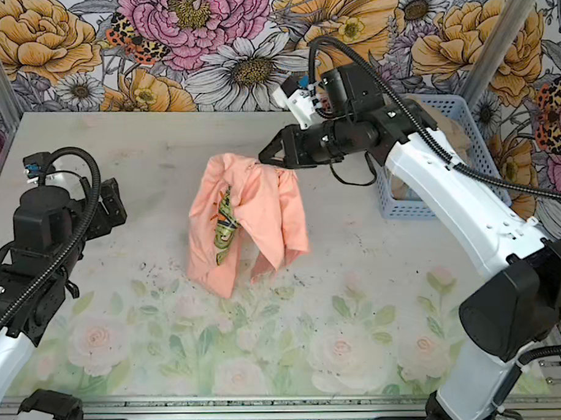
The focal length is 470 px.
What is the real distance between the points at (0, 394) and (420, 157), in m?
0.525
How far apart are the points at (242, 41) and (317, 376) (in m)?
0.730
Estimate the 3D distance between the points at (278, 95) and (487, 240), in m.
0.377
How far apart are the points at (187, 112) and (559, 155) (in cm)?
84.5
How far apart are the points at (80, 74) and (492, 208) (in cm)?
97.3
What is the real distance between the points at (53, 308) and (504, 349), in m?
0.492
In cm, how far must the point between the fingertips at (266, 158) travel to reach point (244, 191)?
8.6
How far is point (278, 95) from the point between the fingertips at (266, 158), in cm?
11.3
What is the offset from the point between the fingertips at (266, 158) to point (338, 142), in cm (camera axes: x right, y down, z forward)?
9.2, -2.2, -12.7
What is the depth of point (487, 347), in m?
0.507
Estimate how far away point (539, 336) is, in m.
0.522
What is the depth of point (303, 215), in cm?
74.2
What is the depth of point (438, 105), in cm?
118.2
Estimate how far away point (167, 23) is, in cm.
106.5
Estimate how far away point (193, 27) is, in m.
1.077
